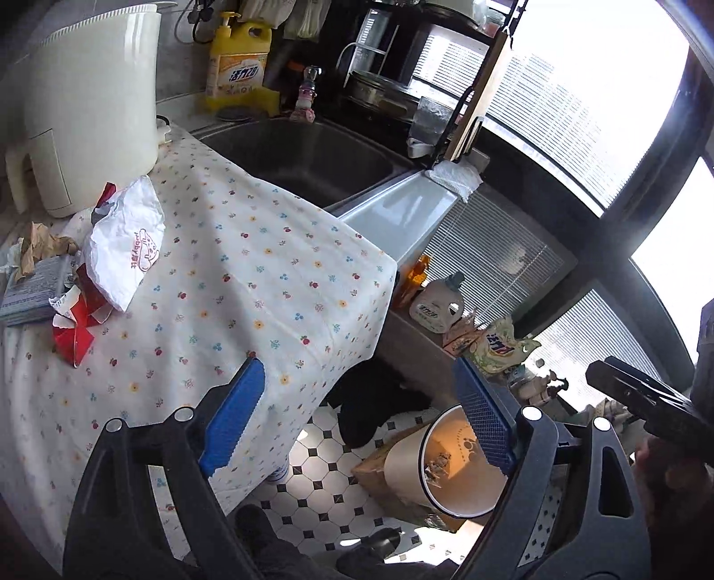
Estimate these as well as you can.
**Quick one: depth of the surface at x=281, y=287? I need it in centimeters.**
23.5 centimeters

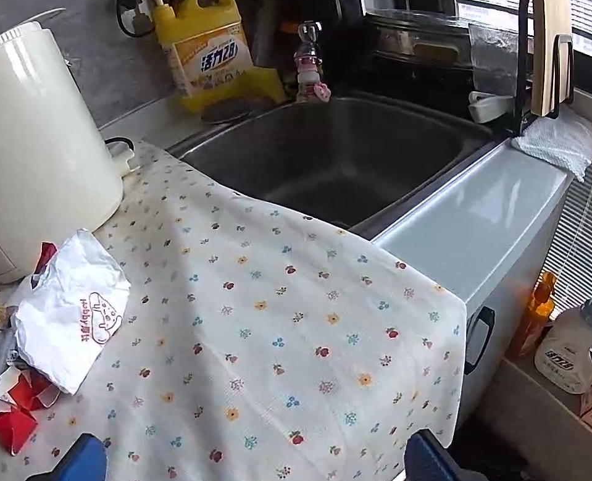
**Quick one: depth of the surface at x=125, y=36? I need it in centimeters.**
51.8 centimeters

